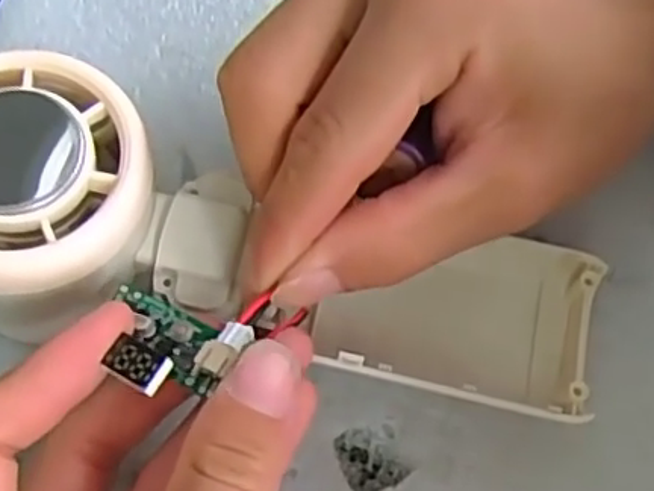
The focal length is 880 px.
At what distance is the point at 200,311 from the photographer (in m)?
0.203

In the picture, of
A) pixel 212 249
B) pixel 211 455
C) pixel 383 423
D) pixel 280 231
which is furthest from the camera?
pixel 383 423

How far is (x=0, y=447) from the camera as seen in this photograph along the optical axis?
0.551ft

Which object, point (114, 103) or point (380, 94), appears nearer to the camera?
point (380, 94)

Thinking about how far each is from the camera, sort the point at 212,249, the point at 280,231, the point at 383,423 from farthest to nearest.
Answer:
the point at 383,423
the point at 212,249
the point at 280,231

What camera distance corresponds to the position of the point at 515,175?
0.185 metres

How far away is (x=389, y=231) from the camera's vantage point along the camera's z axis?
185 mm

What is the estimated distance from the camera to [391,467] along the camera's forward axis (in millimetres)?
229

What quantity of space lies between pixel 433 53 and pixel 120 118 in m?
0.072

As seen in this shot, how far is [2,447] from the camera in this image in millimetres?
168

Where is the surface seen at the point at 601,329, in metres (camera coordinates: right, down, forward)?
(0.073, 0.022, 0.237)

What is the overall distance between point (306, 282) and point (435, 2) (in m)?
0.063

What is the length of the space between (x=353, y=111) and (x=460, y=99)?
25mm

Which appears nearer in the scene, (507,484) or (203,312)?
(203,312)

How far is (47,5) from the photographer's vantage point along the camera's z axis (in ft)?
0.864

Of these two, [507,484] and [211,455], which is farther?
[507,484]

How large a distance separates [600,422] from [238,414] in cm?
10.5

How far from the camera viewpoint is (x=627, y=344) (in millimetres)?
235

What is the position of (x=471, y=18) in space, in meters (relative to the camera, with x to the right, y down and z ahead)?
(0.028, -0.044, 0.171)

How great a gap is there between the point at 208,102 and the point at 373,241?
0.304 feet

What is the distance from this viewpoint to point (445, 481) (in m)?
0.223

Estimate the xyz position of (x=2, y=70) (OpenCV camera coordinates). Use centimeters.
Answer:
(-7.3, -3.9, 19.5)

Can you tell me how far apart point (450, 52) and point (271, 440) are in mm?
83
